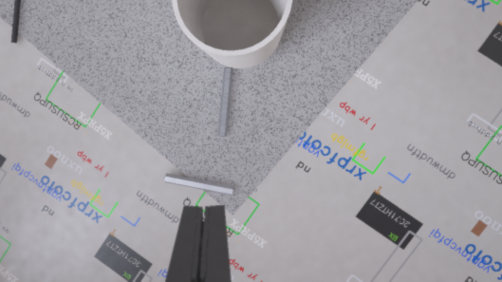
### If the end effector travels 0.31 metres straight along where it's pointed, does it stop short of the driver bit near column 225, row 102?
No

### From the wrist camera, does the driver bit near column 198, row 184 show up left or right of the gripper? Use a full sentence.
To bring the tool in line with the driver bit near column 198, row 184, nudge it left.

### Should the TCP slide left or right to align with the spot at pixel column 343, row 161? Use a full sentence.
Horizontally, the spot at pixel column 343, row 161 is offset from the gripper to the right.

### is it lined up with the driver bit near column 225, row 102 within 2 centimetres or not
No

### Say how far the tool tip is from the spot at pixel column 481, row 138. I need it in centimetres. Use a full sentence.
The spot at pixel column 481, row 138 sits 28.4 centimetres from the gripper's fingertips.

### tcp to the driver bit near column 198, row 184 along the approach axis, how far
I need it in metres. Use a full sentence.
Ignoring sideways offset, the driver bit near column 198, row 184 is ahead of the fingertips along the tool axis by 0.161 metres.

